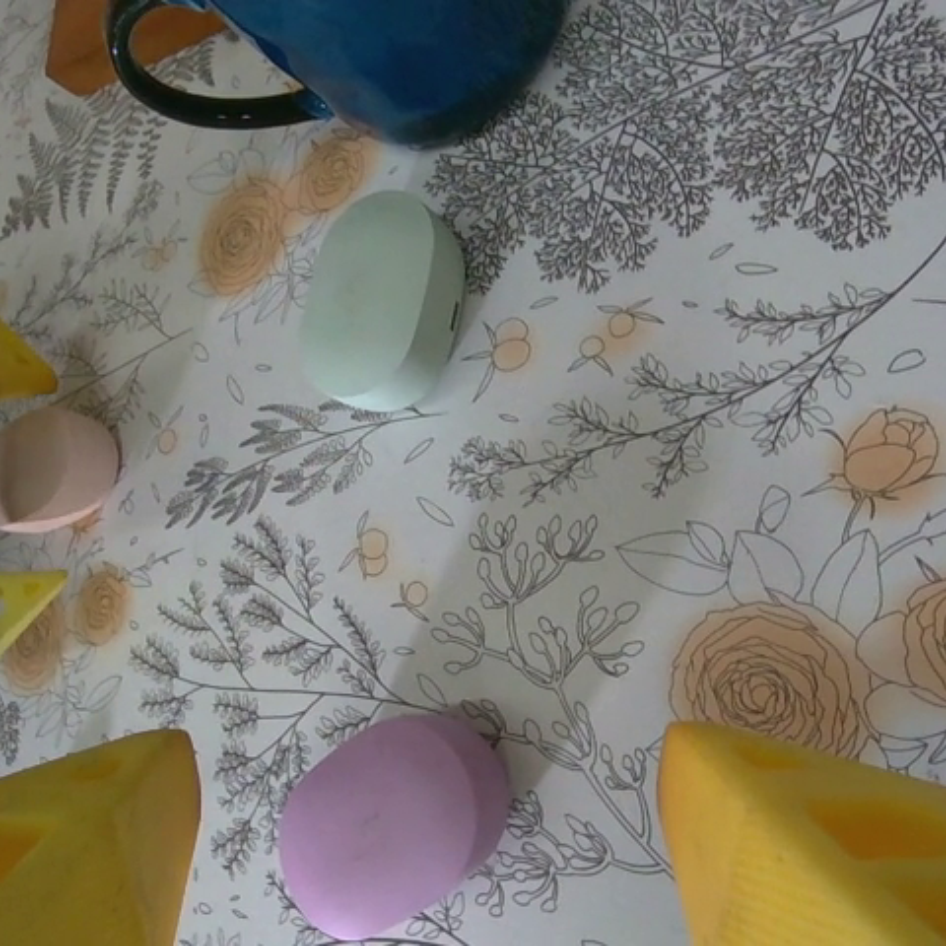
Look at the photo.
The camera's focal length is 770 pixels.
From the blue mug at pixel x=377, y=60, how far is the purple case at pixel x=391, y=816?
around 0.185 meters
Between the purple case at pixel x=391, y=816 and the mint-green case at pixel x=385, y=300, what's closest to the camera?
the purple case
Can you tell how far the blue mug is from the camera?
around 0.195 meters
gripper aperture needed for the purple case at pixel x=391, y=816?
around 0.042 meters
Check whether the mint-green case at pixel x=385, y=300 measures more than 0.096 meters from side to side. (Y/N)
N
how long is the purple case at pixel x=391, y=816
around 0.061 meters
